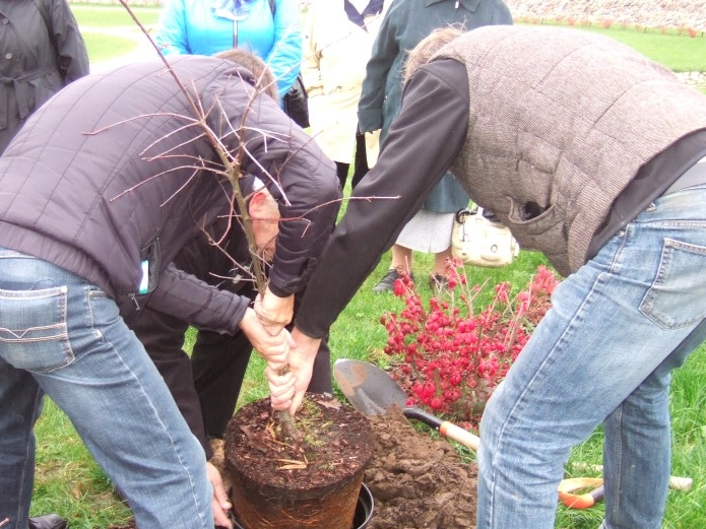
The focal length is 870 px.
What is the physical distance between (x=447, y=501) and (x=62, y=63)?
3294 millimetres

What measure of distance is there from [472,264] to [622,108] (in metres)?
3.38

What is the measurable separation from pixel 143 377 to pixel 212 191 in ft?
1.98

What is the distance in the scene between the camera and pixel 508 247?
5.03 m

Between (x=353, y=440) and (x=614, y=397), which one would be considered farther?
(x=353, y=440)

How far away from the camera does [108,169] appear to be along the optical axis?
194cm

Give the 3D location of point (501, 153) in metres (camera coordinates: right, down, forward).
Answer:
(0.36, -0.27, 2.16)

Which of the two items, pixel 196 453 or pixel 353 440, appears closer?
pixel 196 453

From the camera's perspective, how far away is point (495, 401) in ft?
6.86

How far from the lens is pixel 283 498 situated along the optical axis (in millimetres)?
2390

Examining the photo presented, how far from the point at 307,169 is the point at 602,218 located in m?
0.73

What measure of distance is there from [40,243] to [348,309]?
3.44 m

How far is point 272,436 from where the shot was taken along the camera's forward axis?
8.59 ft

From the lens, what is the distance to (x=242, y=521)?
2597 mm

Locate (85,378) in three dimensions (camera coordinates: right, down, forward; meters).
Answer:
(-0.61, 0.26, 1.93)

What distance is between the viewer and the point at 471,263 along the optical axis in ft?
17.0

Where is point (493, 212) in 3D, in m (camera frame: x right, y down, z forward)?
(0.38, -0.14, 2.40)

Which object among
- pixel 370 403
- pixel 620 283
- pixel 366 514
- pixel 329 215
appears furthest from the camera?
pixel 370 403

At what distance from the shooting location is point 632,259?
6.29ft

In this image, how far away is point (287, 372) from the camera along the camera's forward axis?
97.8 inches

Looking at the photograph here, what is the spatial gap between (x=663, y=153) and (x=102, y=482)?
240 centimetres

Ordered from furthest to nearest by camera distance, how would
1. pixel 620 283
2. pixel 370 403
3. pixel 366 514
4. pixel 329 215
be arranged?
1. pixel 370 403
2. pixel 366 514
3. pixel 329 215
4. pixel 620 283

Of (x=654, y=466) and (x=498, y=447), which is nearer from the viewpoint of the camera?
(x=498, y=447)
